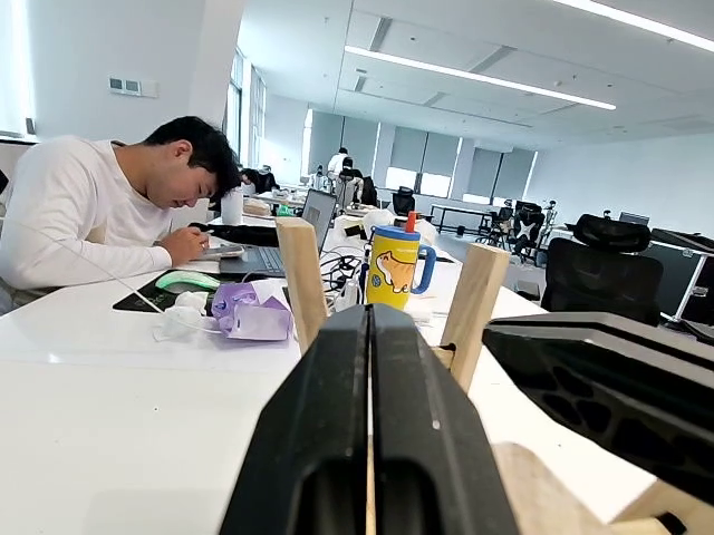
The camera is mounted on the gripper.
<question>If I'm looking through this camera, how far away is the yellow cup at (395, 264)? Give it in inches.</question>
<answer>22.9 inches</answer>
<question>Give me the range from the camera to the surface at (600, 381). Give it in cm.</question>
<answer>8.9 centimetres</answer>
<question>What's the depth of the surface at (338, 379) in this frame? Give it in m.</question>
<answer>0.063 metres</answer>
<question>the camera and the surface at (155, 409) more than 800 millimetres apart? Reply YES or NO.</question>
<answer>NO</answer>
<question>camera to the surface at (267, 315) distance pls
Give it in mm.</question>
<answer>536 millimetres</answer>
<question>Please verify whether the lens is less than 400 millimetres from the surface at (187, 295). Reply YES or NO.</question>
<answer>NO</answer>
